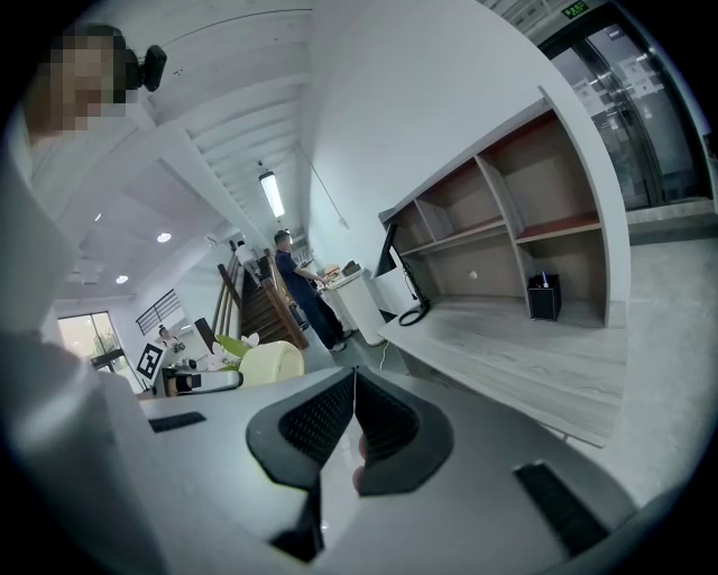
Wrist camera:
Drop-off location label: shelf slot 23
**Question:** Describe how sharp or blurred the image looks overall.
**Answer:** Somewhat soft, with fisheye distortion

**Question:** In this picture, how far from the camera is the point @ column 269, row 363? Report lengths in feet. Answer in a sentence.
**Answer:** The point @ column 269, row 363 sits about 0.7ft away.

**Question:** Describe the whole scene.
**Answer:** Two dark gripper fingers point into a bright room with white walls and a sloped white ceiling. On the right is a light wood desk with open shelves holding a black pen holder, and beyond it are dark-framed glass doors. Further back, a person in dark clothes stands at a white counter near a staircase, and a pale yellow chair and white flowers are on the left.

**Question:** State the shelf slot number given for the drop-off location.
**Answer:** Slot 23

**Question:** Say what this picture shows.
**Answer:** A fisheye view from a gripper shows a white room with a wooden desk and shelves, a staircase, and a person in dark clothes standing at a white counter.

